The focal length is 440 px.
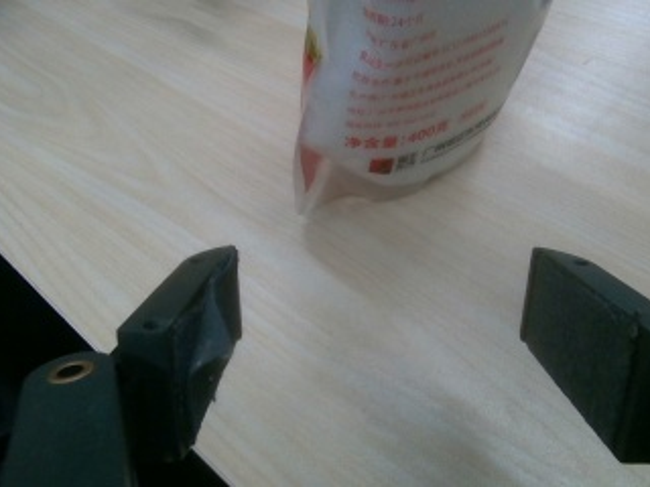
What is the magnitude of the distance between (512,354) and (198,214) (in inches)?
5.11

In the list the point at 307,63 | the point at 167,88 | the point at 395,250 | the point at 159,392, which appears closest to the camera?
the point at 159,392

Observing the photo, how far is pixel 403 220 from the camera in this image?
17.4 centimetres

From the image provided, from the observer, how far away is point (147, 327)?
6.9 cm

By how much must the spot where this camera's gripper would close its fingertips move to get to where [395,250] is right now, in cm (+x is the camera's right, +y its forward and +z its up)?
(1.4, 5.4, 0.4)

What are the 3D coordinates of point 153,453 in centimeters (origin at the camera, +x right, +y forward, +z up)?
(-2.7, 7.0, -3.3)

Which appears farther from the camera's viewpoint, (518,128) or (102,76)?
(102,76)

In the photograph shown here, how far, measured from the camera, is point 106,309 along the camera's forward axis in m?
0.161

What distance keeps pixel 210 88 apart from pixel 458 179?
0.450 ft

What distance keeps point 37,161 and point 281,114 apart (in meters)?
0.116

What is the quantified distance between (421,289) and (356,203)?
0.152ft

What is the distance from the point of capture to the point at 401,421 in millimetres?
130

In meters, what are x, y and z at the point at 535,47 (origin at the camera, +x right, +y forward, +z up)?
(0.115, 0.235, 0.107)

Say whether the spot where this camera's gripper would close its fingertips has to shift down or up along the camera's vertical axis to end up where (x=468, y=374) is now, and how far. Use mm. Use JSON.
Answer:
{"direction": "down", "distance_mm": 34}

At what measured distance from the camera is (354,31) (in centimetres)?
11.7

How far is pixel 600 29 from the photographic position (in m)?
0.241

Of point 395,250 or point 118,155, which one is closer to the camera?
point 395,250

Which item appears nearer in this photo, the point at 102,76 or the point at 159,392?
the point at 159,392

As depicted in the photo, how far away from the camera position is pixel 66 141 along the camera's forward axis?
21.8 cm

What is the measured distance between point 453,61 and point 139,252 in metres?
0.133

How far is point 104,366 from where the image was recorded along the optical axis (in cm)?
6.6

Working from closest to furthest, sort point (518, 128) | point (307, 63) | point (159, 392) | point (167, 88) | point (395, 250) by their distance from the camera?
point (159, 392)
point (307, 63)
point (395, 250)
point (518, 128)
point (167, 88)

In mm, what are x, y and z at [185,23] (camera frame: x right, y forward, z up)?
(-86, 276, 137)

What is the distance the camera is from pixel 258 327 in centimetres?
15.2

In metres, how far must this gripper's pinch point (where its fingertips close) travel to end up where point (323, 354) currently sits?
0.046

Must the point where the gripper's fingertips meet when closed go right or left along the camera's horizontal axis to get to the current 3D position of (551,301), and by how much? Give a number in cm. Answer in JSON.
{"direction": "right", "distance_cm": 3.3}

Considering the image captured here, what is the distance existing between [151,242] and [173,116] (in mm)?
78
